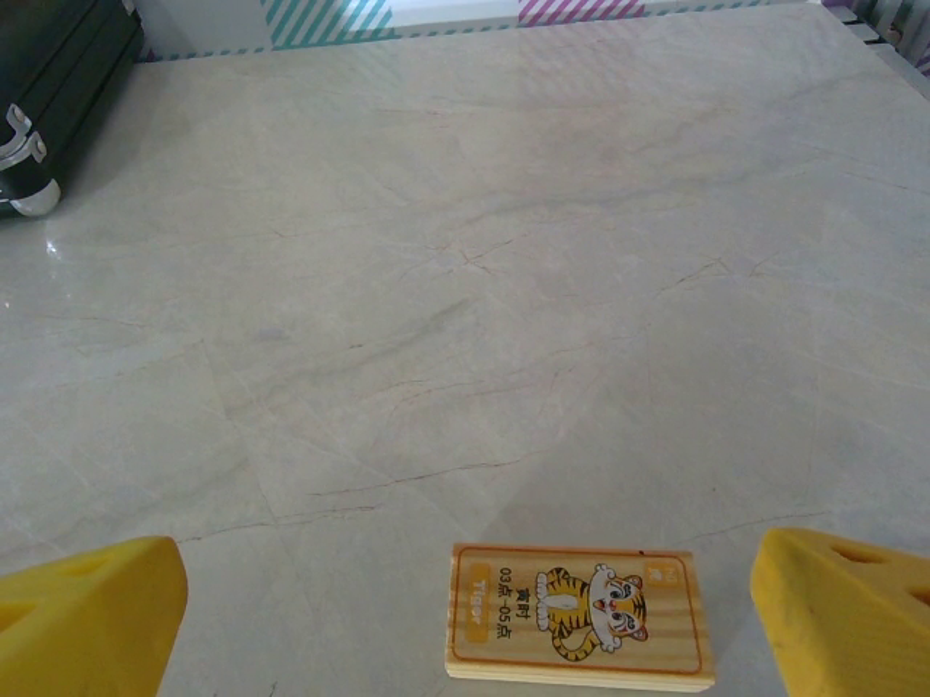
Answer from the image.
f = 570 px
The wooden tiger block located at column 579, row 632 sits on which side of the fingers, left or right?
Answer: Right, that's it.
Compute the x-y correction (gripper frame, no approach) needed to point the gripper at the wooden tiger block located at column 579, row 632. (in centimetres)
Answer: You'd move 2.7 cm to the right and 4.5 cm down.
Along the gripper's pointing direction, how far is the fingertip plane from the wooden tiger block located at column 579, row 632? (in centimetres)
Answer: 2.2 cm along the approach axis.
